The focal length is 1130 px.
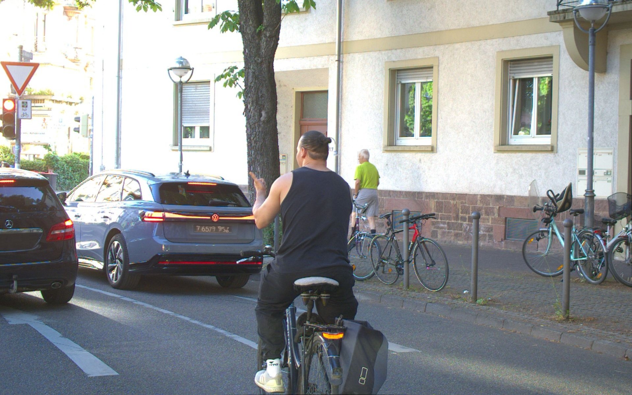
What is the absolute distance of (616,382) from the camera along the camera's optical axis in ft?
28.5

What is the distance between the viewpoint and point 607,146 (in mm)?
18371

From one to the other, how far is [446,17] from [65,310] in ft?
38.6

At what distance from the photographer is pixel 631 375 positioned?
29.5 ft

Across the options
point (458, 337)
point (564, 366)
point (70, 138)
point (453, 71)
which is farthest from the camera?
point (70, 138)

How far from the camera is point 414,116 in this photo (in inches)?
900

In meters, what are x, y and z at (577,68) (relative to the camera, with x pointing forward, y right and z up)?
(18.93, 4.42, 2.09)

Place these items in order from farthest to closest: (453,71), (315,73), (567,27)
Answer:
(315,73) > (453,71) > (567,27)

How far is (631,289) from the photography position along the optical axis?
46.6ft

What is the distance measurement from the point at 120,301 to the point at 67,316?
4.74ft

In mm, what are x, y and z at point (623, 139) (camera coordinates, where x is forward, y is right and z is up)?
(18094, 4965, 867)

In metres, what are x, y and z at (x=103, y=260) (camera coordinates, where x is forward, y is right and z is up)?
(14.98, -2.80, -0.89)

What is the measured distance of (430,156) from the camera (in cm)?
2189

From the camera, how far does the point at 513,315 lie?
39.9 ft

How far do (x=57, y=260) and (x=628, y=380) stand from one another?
6.07m

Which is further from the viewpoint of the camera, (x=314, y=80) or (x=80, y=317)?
(x=314, y=80)

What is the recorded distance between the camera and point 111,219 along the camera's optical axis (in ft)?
48.9

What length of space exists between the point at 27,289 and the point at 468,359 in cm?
491

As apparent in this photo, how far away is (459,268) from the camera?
16.9m

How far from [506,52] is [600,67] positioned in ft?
8.92

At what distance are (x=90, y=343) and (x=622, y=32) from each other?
11417 millimetres

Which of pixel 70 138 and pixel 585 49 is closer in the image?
pixel 585 49

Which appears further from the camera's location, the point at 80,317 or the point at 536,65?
the point at 536,65
